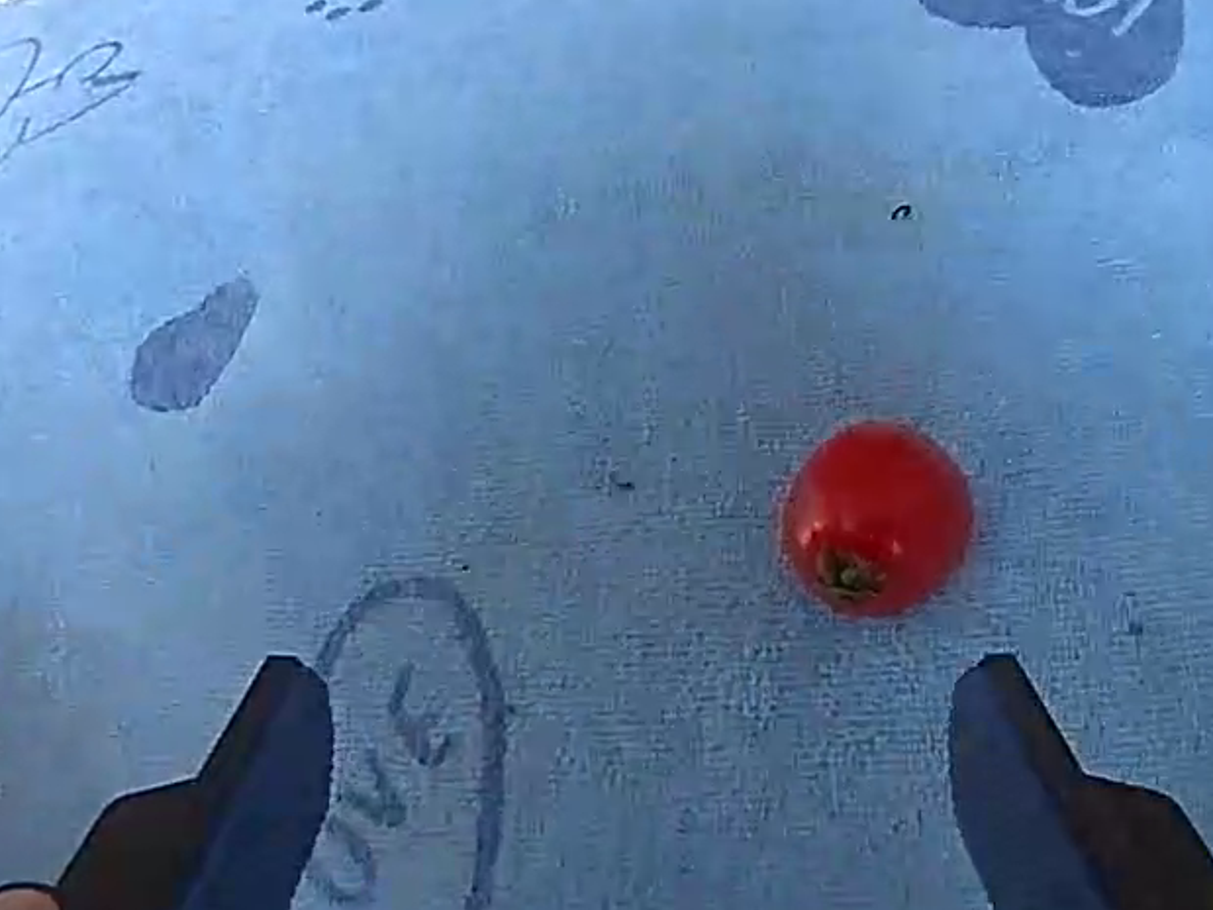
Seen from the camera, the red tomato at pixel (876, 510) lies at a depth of seventeen centimetres.
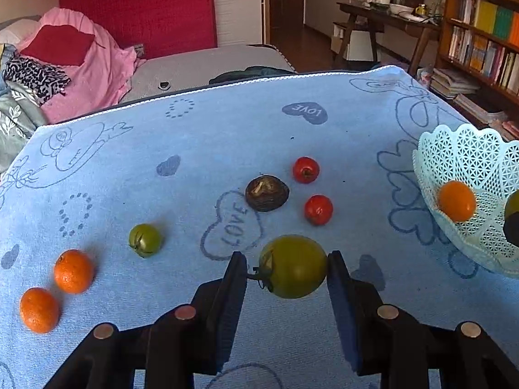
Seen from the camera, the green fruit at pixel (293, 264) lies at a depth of eleven centimetres.
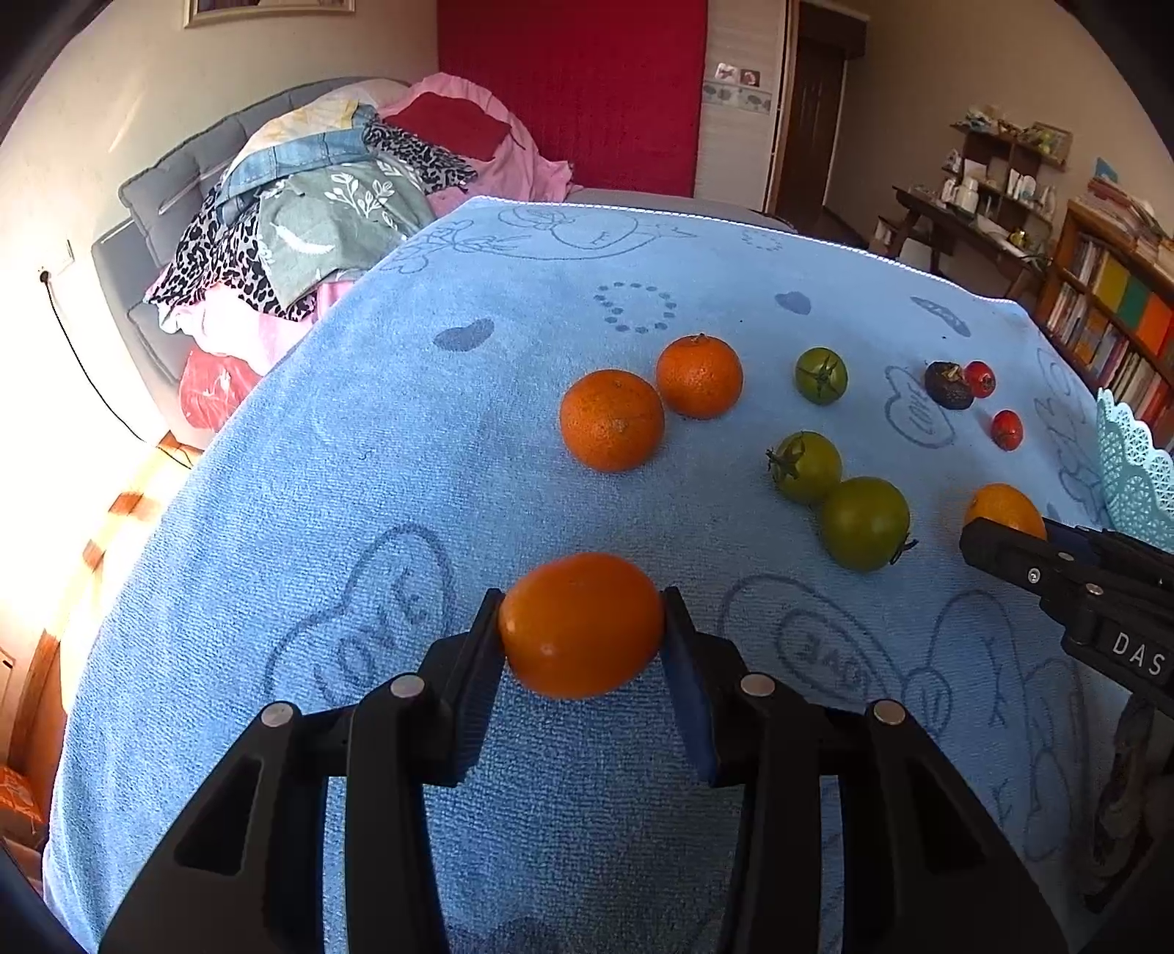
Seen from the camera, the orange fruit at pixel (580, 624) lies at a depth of ten centimetres.
